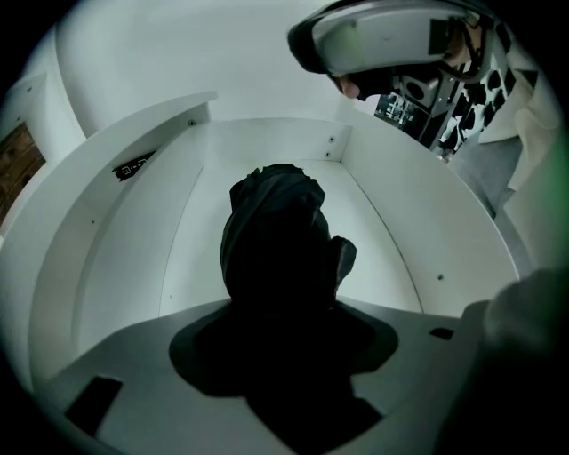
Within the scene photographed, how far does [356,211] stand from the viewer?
18.8cm

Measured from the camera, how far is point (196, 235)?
0.487 ft

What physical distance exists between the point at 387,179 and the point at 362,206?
5.5 cm

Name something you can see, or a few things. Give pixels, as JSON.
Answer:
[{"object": "drawer", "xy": [124, 258]}, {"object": "black umbrella", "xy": [270, 231]}]

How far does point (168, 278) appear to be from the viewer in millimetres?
119

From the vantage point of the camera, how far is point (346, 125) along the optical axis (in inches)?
8.22

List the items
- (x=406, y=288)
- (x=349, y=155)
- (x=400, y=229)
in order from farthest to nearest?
(x=349, y=155)
(x=400, y=229)
(x=406, y=288)

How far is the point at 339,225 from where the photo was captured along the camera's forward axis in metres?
0.17

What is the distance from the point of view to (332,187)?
0.21m

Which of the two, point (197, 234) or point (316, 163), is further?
point (316, 163)

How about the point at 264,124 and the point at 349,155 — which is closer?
the point at 264,124

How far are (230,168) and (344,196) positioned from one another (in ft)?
0.67

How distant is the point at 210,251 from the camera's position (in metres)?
0.14

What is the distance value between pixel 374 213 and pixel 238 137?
0.26 m

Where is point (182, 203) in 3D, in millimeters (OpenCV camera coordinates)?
(-150, -37, 166)

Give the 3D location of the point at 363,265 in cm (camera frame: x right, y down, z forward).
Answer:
(9.0, 4.3, 14.2)

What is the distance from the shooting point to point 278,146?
225 millimetres

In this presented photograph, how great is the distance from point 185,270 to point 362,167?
0.30 meters
